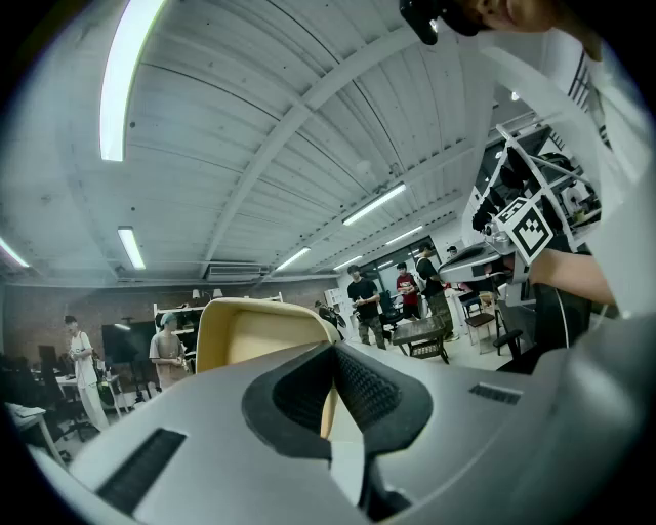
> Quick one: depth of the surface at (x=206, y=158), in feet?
~4.0 ft.
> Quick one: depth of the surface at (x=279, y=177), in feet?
~6.2 ft.
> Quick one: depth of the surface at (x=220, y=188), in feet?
~5.4 ft.
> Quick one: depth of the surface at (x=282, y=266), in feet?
~12.8 ft.
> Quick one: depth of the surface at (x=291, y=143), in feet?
~4.8 ft.
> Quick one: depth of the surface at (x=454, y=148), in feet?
~6.2 ft.
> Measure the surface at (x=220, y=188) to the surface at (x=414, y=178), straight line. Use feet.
~10.0 ft.
